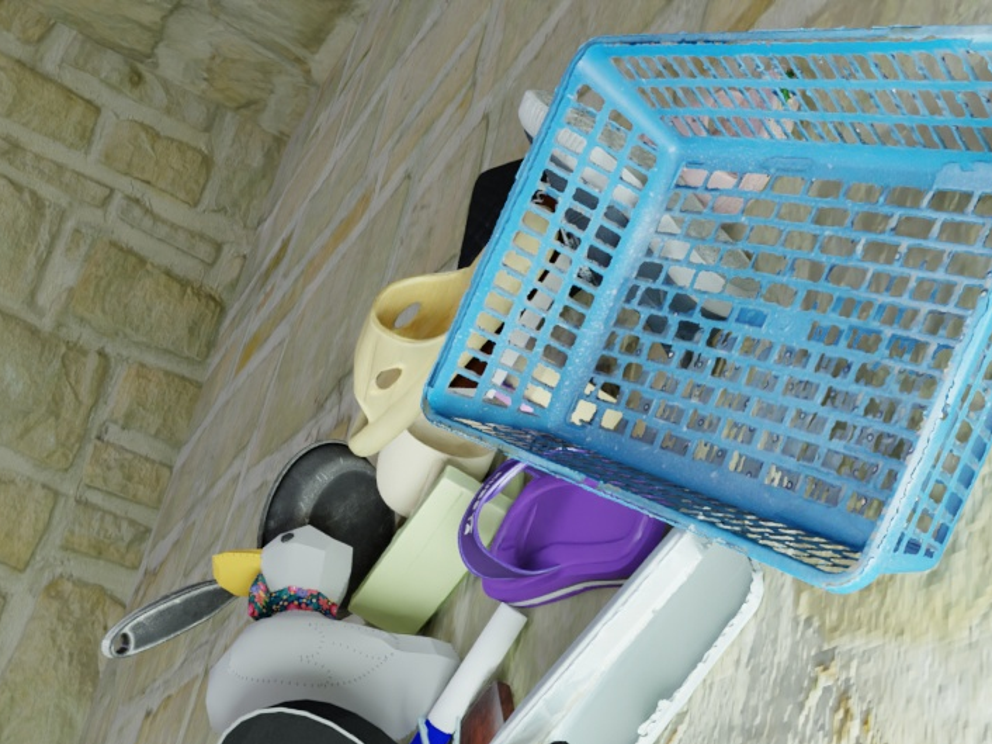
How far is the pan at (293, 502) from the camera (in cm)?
119.1
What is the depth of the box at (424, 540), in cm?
110.4
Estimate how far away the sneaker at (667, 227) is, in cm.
88.5
